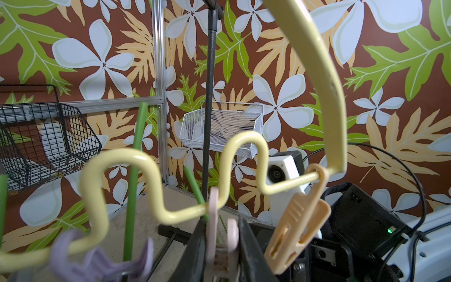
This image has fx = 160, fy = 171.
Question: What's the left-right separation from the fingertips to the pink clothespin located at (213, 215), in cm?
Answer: 0.6 cm to the left

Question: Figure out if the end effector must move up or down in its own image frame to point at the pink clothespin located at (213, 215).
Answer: up

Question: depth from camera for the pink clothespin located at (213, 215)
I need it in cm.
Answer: 7.9 cm

